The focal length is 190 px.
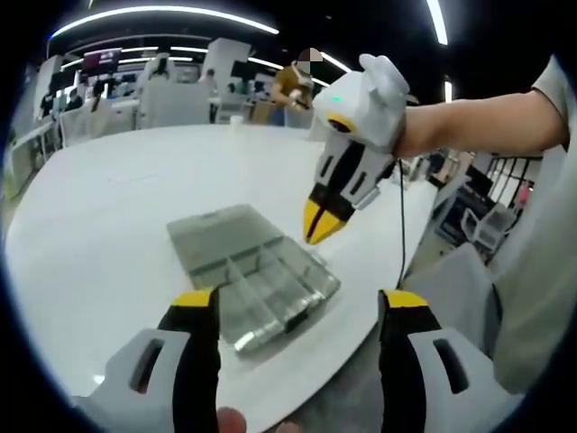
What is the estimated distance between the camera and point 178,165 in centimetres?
48.4

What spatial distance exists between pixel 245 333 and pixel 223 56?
18.386ft

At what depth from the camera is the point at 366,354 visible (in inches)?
8.21

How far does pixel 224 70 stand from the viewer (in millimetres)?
3744

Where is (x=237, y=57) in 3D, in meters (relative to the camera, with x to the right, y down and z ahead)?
(-1.561, -4.041, 3.695)

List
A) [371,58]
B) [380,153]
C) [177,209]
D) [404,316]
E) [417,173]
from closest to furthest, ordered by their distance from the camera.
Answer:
[404,316] → [371,58] → [380,153] → [177,209] → [417,173]

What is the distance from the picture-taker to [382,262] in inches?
14.58

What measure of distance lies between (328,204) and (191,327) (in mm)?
171

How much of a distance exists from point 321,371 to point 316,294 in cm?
10.4

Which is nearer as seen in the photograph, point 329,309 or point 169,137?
point 329,309

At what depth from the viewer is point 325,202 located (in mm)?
208

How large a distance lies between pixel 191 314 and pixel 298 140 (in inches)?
45.03

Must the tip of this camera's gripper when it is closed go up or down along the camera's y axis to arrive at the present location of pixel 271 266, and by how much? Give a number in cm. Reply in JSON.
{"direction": "down", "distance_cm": 2.4}

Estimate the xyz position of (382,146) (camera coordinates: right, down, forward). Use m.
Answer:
(0.076, -0.056, 0.151)

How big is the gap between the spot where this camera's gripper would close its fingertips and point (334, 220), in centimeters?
9.2

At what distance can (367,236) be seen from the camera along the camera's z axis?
43.7 centimetres

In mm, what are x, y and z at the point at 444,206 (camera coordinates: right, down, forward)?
(2327, -65, 2377)

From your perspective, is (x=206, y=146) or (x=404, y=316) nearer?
(x=404, y=316)

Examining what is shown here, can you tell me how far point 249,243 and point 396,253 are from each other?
0.343 meters

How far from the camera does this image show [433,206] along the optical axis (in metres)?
0.859

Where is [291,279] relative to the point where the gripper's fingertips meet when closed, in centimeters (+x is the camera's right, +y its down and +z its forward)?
(-0.4, 3.6, 10.8)

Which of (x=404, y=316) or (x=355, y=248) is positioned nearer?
(x=404, y=316)

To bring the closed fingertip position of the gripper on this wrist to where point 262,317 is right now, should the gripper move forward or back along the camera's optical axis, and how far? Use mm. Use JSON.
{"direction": "forward", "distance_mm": 59}

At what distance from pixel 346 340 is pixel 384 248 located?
260 mm

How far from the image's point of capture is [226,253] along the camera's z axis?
0.256 meters

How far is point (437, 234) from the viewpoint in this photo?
241.6 cm

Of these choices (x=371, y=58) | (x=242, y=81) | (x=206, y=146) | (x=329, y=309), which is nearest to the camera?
(x=371, y=58)
